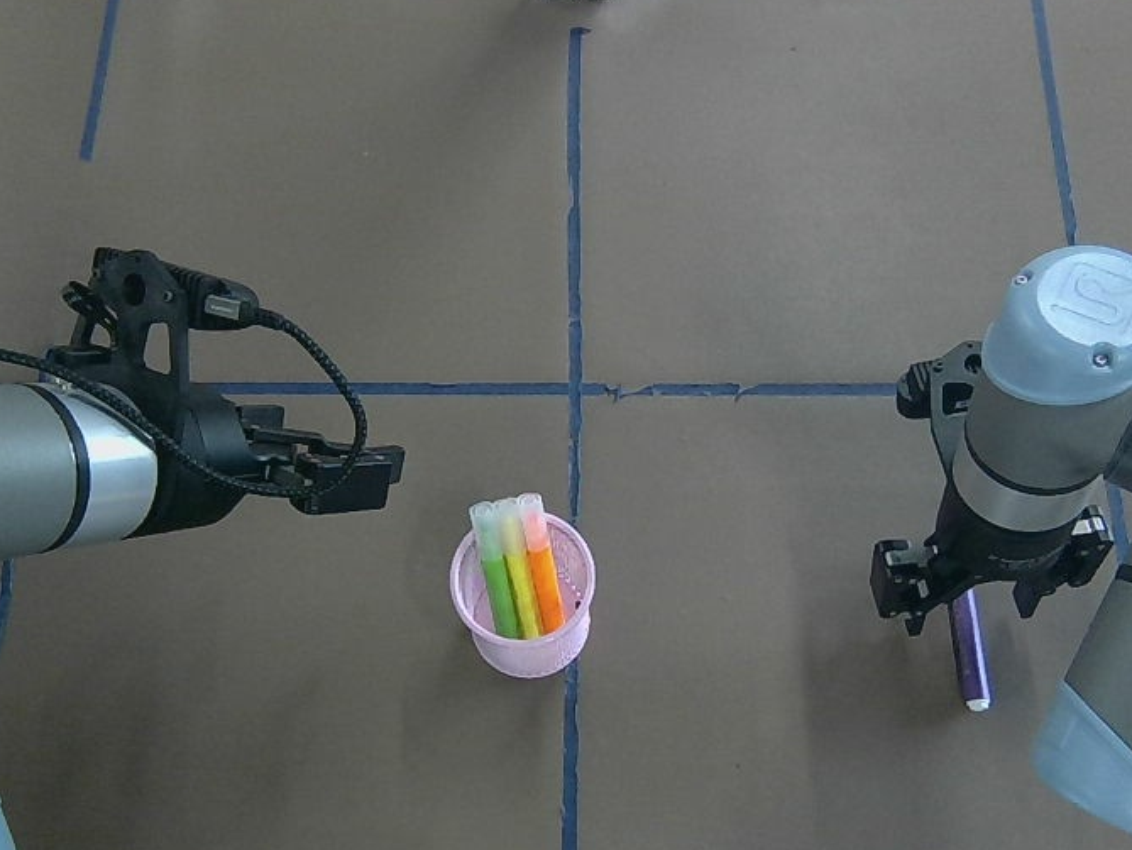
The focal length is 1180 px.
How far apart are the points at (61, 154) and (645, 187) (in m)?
0.481
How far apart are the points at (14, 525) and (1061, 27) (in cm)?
94.4
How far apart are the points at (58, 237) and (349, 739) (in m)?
0.476
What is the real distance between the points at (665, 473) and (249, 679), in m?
0.331
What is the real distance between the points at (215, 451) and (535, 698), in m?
0.320
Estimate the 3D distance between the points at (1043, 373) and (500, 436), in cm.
44.6
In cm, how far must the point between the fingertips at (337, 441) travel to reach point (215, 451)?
14.5
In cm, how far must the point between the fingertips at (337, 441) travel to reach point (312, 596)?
16.4
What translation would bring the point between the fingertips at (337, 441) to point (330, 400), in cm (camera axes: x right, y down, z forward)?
-4.2, -4.3, 16.7
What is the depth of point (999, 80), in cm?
100.7
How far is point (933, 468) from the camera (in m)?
0.881
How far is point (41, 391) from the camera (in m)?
0.509
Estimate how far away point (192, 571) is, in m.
0.848
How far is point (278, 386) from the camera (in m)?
0.897
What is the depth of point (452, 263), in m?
0.936
